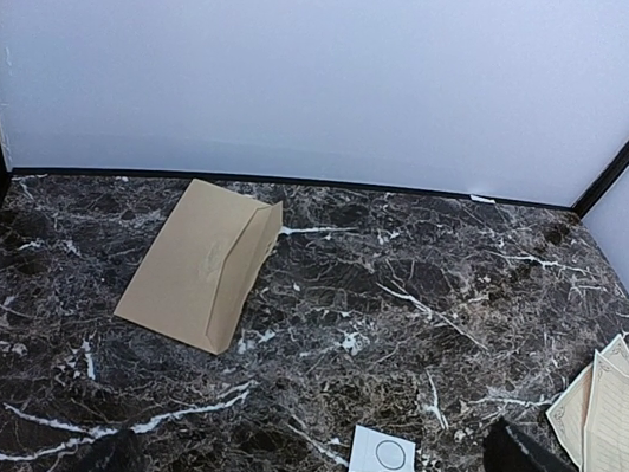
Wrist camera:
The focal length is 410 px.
<question>What is the distance between the surface at (551, 43) and the surface at (454, 147), measured point to point?</question>
<answer>About 23.9 cm apart.</answer>
<question>Please identify which of the surface at (551, 43) and the surface at (351, 463) is nearest the camera.</question>
<answer>The surface at (351, 463) is closer to the camera.</answer>
<question>depth of the surface at (319, 51)</question>
<answer>I'd estimate 45.2 cm.</answer>
